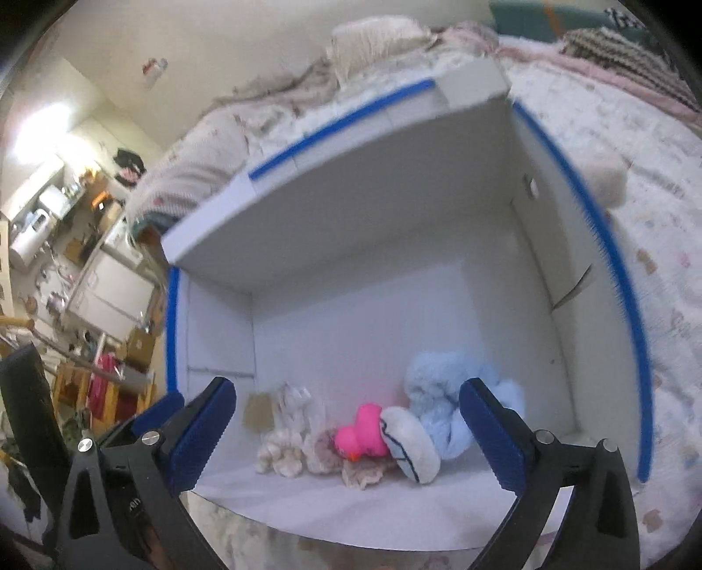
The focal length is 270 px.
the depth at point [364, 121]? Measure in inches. 13.1 in
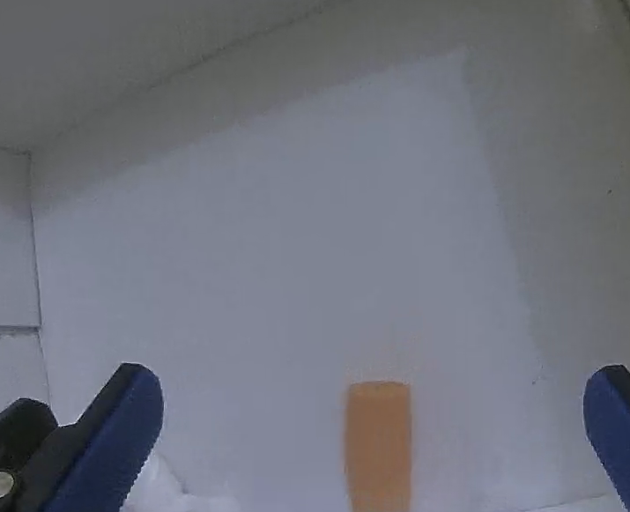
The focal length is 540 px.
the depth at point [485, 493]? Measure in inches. 6.8 in
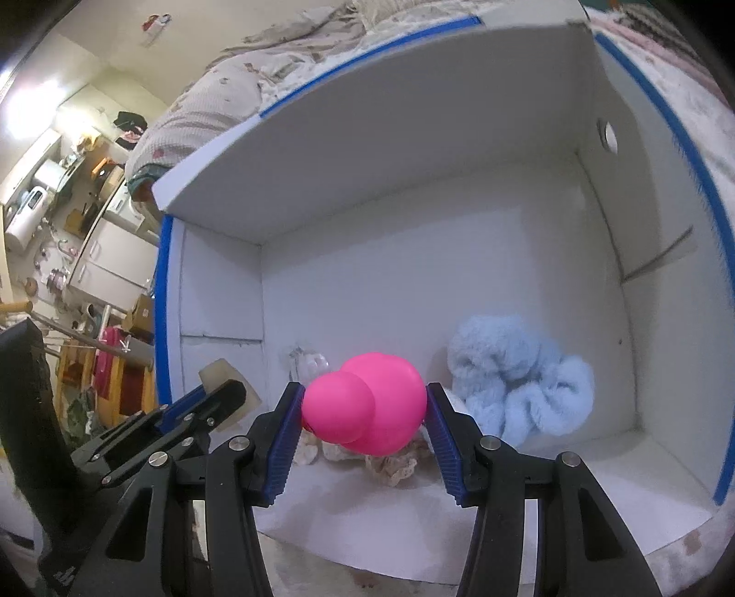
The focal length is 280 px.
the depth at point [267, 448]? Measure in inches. 3.0 in
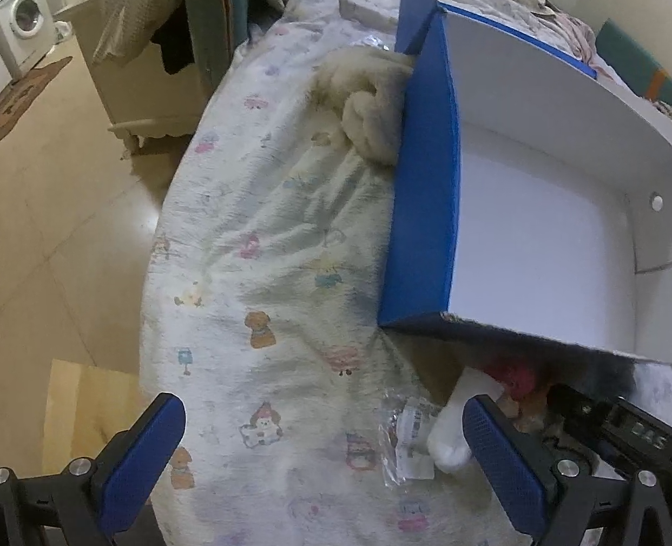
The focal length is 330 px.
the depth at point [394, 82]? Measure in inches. 10.7 in
